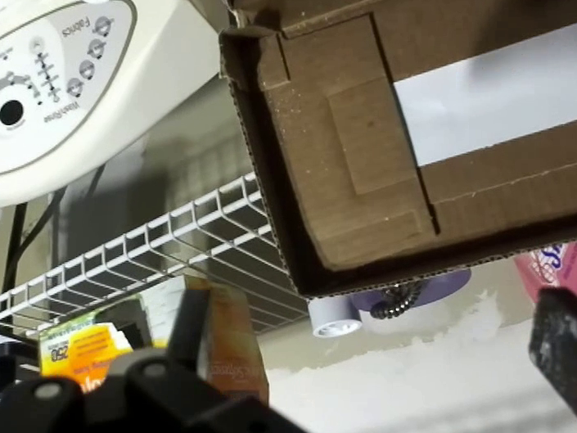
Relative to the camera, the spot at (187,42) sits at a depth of 59 centimeters.
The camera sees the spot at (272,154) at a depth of 34 centimeters.
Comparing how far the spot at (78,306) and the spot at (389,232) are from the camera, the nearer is the spot at (389,232).
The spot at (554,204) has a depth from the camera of 32 centimeters.
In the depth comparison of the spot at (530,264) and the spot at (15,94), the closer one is the spot at (530,264).
